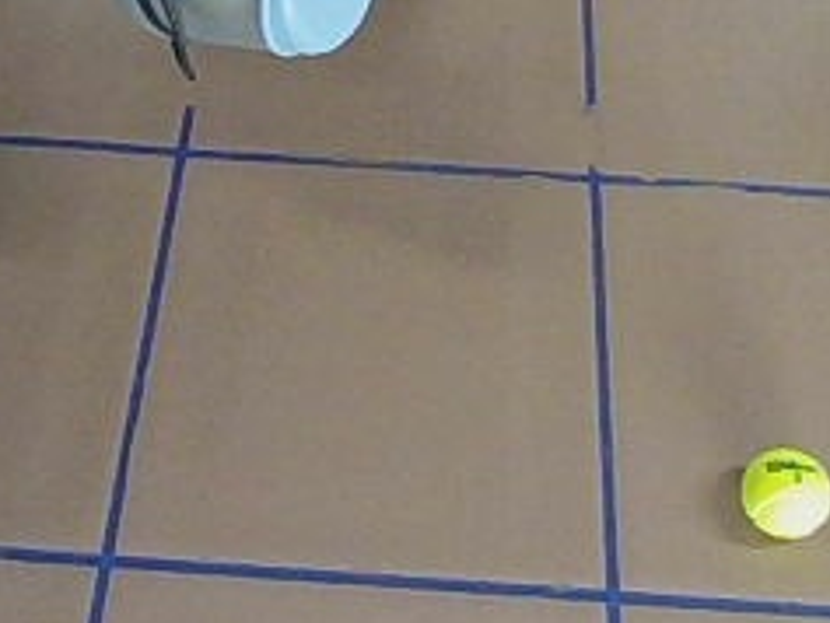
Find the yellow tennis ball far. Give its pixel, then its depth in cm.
(786, 491), 99.9 cm
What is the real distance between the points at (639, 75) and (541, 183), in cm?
17.6
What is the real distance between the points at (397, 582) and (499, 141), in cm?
45.0
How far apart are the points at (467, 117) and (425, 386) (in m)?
0.300
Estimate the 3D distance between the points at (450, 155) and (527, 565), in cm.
40.7
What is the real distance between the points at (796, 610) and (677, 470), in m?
0.138
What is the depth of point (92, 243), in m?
1.190
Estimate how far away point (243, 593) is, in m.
1.004
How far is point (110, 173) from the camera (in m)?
1.235
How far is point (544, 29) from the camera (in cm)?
134.7
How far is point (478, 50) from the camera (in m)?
1.329
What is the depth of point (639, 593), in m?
1.006
